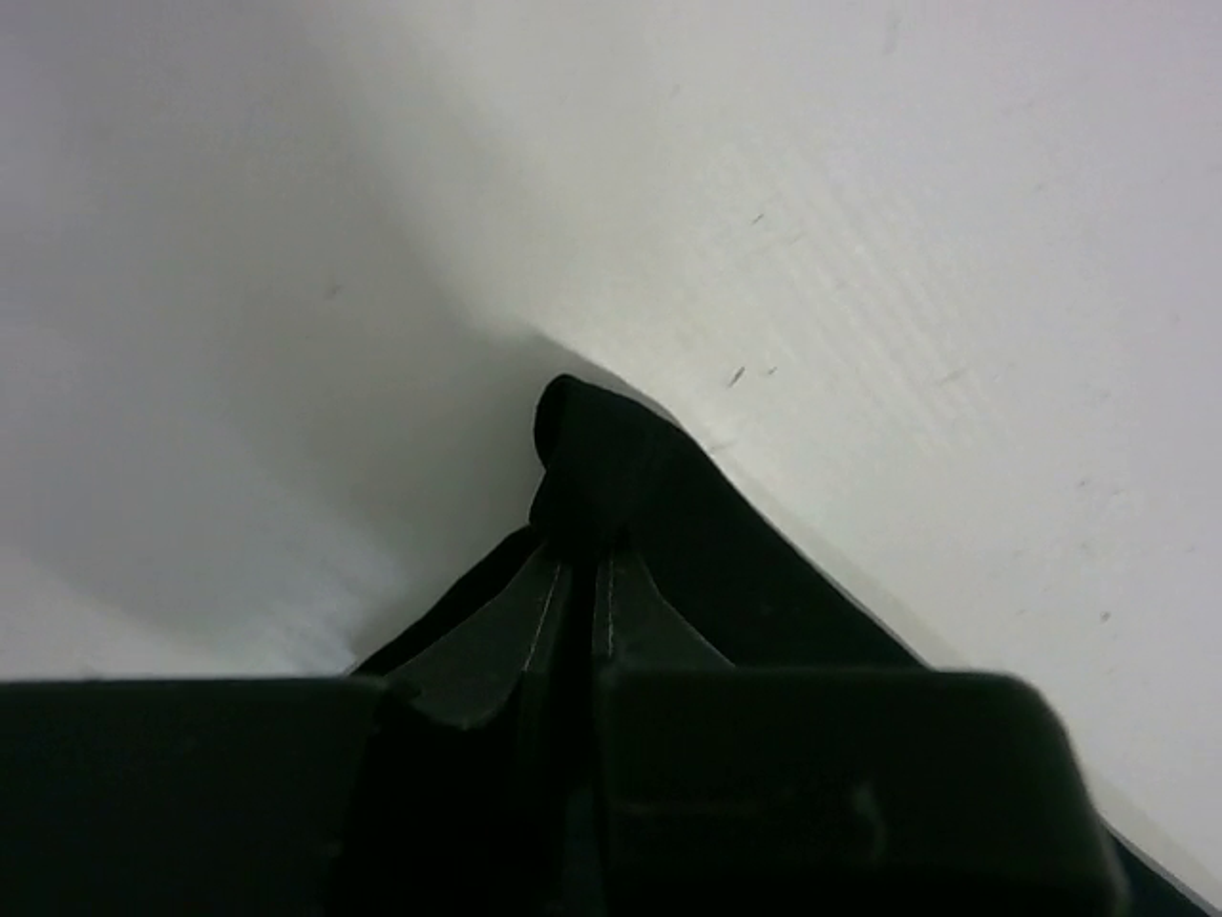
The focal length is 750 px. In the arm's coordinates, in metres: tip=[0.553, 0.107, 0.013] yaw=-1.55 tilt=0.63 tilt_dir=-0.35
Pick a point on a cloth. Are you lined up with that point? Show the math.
Cloth: pixel (596, 459)
Spot straight below the gripper: (584, 547)
Gap right in the picture ~ 0.002 m
Gap up in the picture ~ 0.019 m
Picture right, in the arm's axes = (cos(yaw), sin(yaw)) = (cos(-1.55), sin(-1.55)) = (0.021, -1.000)
Picture up, in the arm's axes = (-sin(yaw), cos(yaw)) = (1.000, 0.021)
Move = gap right * picture right + gap up * picture up = 0.002 * (0.021, -1.000) + 0.019 * (1.000, 0.021) = (0.019, -0.002) m
Goal = tip + move = (0.553, 0.107) + (0.019, -0.002) = (0.572, 0.105) m
Distance to move = sqrt(0.019**2 + (-0.002)**2) = 0.019 m
Lined up (within 0.02 m)? 0.019 < 0.02, so yes
